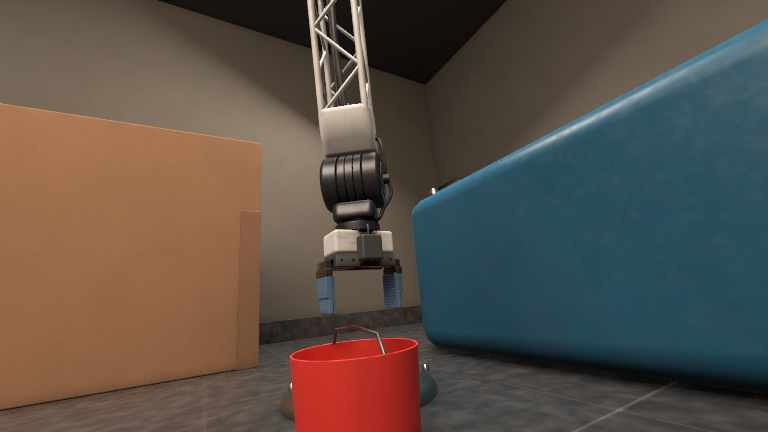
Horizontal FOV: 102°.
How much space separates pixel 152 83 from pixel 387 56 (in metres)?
1.895

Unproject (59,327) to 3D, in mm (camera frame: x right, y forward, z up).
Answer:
(-1005, 965, -345)

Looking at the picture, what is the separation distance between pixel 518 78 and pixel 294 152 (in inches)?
70.39

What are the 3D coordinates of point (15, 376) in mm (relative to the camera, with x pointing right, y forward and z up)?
(-1061, 897, -462)

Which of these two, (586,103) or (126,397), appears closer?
(126,397)

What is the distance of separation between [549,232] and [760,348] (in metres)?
0.388

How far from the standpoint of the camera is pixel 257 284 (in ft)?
4.144

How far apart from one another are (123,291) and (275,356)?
652 millimetres

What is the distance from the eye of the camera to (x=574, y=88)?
1962 millimetres

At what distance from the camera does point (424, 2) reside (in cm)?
242.1

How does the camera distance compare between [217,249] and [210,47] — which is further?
[210,47]

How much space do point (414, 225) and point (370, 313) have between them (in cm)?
121.6

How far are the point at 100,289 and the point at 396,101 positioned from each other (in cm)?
270.2

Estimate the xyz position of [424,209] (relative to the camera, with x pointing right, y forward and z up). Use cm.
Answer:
(16.6, 127.3, 2.7)

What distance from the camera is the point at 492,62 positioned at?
256.3cm

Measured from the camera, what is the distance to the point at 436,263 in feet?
3.890

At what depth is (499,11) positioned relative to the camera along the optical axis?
8.285ft

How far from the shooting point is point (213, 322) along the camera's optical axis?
45.72 inches

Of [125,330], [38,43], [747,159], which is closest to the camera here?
[747,159]

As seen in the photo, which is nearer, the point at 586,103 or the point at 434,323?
the point at 434,323

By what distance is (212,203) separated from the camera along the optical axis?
1267 mm

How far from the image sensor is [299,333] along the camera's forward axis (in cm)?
203.6

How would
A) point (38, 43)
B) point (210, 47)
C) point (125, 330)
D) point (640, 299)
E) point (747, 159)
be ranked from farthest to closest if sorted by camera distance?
point (210, 47)
point (38, 43)
point (125, 330)
point (640, 299)
point (747, 159)
